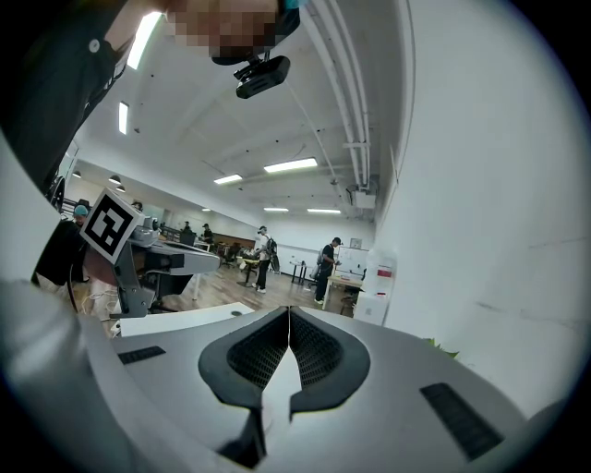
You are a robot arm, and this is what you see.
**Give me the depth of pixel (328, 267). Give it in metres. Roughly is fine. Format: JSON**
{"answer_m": 3.4}

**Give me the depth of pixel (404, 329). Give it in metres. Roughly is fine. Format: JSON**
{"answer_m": 0.6}

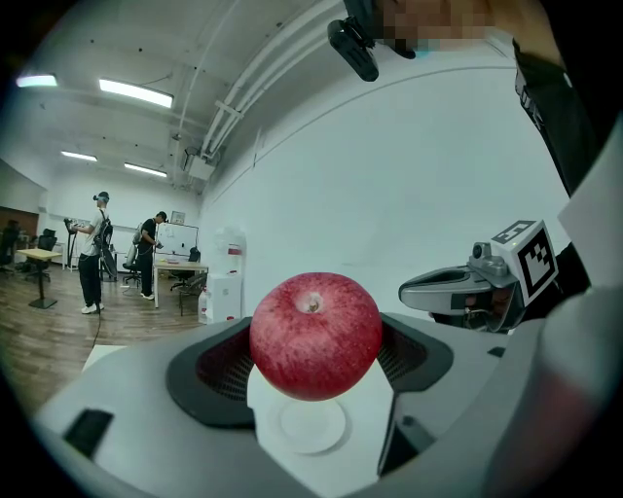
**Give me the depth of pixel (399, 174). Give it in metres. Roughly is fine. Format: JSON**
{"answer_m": 0.6}

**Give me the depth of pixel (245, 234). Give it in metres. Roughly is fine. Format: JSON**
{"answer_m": 1.5}

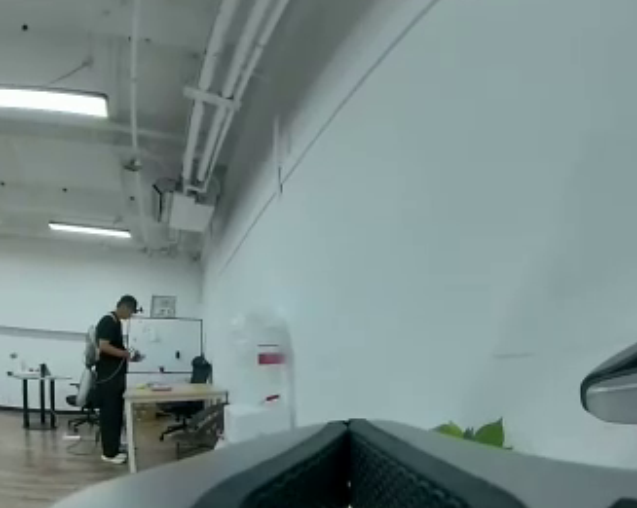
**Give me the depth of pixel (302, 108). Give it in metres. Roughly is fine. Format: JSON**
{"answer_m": 1.8}

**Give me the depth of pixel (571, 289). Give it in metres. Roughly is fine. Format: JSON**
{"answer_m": 0.4}

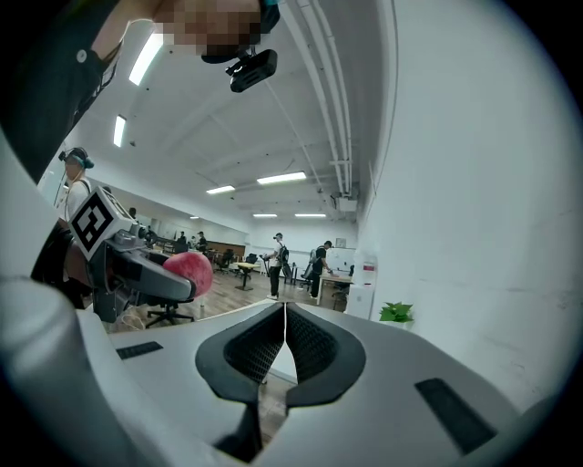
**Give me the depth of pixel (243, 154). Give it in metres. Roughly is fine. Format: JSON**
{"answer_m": 3.3}

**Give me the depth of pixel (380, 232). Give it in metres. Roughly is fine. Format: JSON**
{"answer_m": 1.5}

